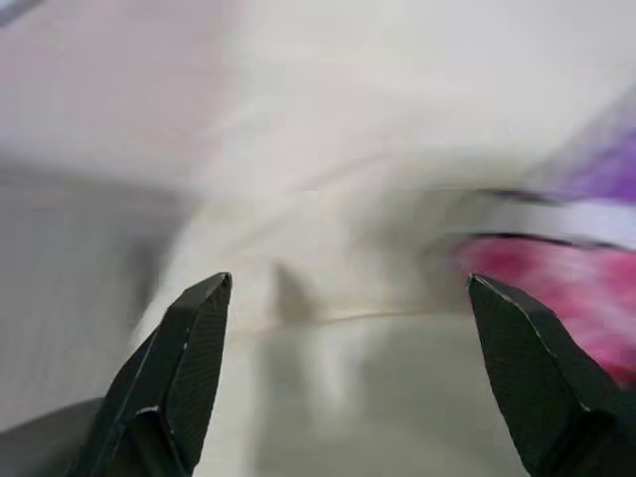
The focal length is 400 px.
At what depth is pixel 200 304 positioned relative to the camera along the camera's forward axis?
0.085 m

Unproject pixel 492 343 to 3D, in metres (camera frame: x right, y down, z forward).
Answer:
(0.038, 0.024, 0.086)

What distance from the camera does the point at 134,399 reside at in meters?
0.065

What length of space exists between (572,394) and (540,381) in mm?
11

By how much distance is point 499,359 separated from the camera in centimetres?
8.4

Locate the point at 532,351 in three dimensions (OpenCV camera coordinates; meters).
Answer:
(0.043, 0.023, 0.079)

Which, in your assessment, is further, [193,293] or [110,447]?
[193,293]

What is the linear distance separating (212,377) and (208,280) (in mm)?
27

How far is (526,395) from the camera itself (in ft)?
0.283

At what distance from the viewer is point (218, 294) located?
0.324 ft

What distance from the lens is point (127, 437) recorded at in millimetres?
62

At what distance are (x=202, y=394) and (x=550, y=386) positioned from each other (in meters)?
0.069

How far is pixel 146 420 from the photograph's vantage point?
6.6cm

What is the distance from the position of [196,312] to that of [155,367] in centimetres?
1.4

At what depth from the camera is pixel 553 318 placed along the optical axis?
0.077 m

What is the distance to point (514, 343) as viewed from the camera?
7.7 cm

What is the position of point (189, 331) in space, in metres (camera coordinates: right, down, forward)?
(-0.024, 0.018, 0.076)

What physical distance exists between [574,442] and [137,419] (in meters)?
0.074
